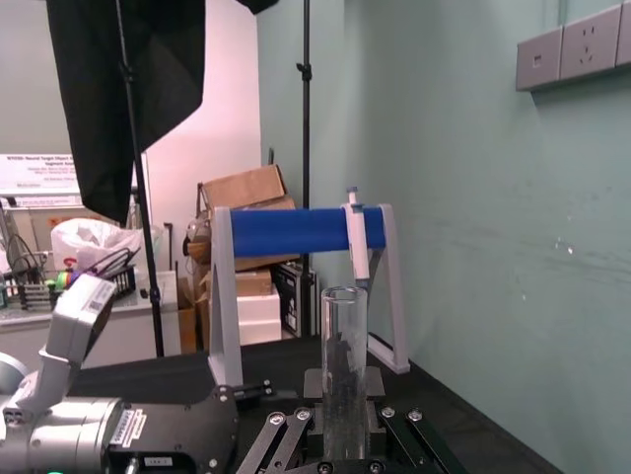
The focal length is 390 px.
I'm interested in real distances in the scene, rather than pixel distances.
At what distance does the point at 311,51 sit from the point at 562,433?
1.63 metres

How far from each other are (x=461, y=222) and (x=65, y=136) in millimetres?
2513

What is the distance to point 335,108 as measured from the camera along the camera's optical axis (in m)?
1.52

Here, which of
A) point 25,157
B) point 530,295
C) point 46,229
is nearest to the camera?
point 530,295

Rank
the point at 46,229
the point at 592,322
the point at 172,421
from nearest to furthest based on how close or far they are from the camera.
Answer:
the point at 172,421 → the point at 592,322 → the point at 46,229

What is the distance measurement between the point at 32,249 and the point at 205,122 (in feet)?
4.47

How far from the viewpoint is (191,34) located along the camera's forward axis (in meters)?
1.12

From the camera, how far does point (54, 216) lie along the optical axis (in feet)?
5.05

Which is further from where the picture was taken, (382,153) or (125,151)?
(382,153)

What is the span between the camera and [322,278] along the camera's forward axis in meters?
1.78

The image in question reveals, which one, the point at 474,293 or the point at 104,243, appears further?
the point at 104,243

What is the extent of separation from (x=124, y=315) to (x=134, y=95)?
2.045 ft

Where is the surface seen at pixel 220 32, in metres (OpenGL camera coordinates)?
(-0.638, 1.358, -2.480)

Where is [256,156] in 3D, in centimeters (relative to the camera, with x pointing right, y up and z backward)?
(-43.0, 59.5, -266.6)

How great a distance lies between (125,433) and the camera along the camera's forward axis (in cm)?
30.7

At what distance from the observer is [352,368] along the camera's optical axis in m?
0.15

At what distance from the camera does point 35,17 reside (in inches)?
90.13

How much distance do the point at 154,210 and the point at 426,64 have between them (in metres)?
2.03

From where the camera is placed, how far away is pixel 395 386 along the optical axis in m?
0.60

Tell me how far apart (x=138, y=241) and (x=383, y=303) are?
2.734 ft

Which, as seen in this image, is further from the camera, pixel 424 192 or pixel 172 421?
pixel 424 192

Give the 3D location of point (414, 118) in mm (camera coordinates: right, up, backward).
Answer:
(265, 348, -1077)

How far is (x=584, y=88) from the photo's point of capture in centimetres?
65.0
